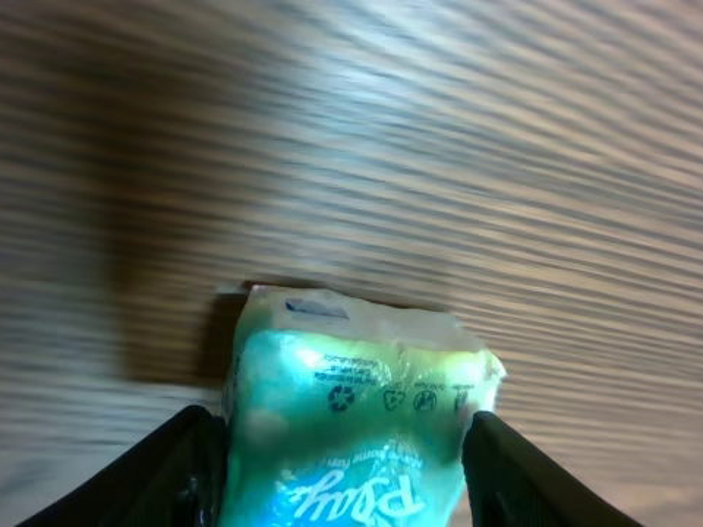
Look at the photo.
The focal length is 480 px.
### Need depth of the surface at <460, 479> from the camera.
approximately 0.096 m

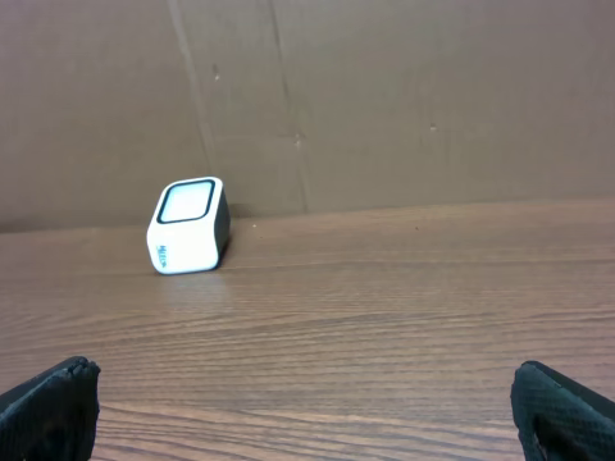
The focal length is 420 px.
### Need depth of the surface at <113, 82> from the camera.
approximately 0.636 m

